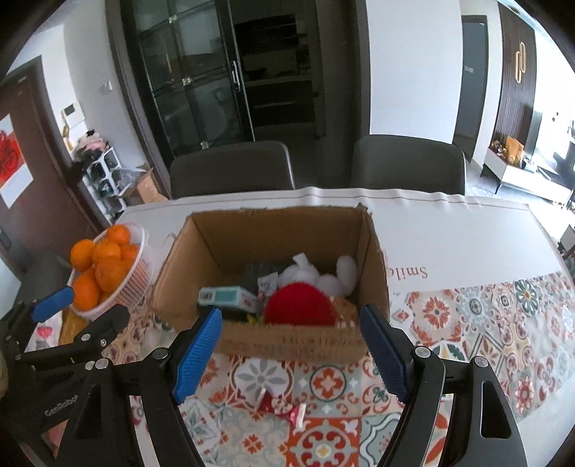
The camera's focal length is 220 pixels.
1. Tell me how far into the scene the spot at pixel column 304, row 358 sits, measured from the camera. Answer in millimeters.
Around 247 millimeters.
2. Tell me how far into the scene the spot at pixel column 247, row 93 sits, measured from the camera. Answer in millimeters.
Around 2652 millimeters.
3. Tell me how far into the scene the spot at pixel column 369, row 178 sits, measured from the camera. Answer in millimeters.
Around 562 millimeters.
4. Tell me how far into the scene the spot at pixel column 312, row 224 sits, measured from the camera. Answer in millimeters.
Around 282 millimeters.
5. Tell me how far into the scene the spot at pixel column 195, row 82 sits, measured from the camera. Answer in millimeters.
Around 1118 millimeters.
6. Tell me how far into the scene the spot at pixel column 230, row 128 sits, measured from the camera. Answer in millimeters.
Around 1363 millimeters.
